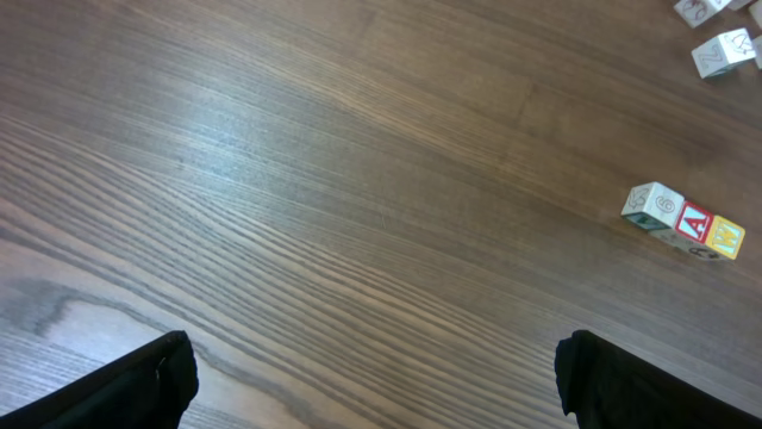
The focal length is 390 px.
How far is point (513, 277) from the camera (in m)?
0.34
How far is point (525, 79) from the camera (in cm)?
36.6
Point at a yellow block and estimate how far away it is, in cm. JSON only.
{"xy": [726, 232], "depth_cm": 32.8}
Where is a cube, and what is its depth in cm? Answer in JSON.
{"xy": [655, 201], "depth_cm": 32.8}
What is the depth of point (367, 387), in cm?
31.6
